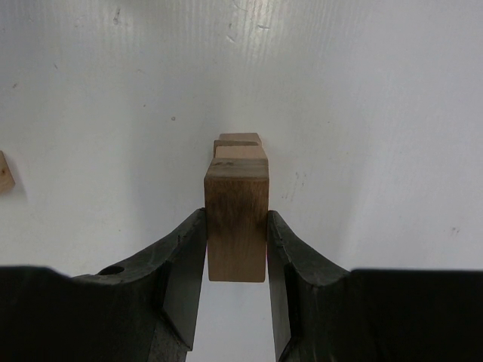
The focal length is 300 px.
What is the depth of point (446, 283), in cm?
3.3
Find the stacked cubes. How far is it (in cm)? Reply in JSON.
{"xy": [240, 145], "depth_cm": 19.4}
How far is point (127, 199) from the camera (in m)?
0.246
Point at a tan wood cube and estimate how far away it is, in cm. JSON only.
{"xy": [237, 222], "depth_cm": 14.1}
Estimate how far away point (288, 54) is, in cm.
21.4
